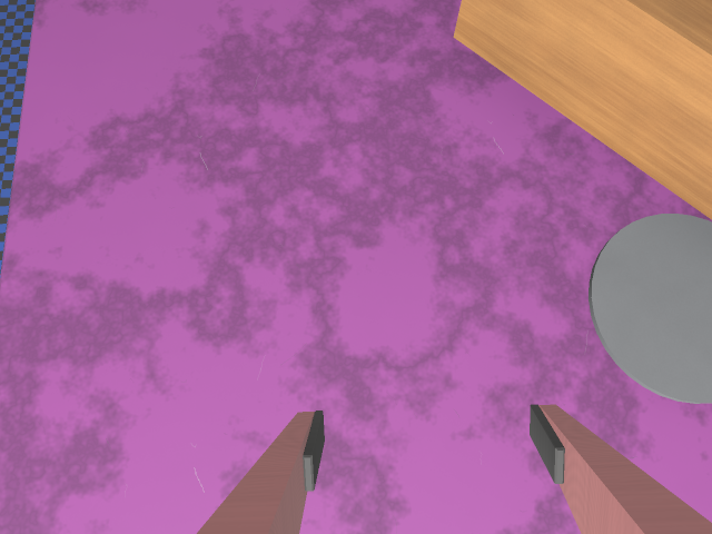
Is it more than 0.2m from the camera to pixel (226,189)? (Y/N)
Y
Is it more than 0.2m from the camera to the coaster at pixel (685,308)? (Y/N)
Y
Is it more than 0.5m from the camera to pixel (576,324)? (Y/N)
N
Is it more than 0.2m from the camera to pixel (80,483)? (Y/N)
Y
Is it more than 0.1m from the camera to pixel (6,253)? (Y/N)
Y
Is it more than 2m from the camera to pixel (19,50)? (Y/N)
N
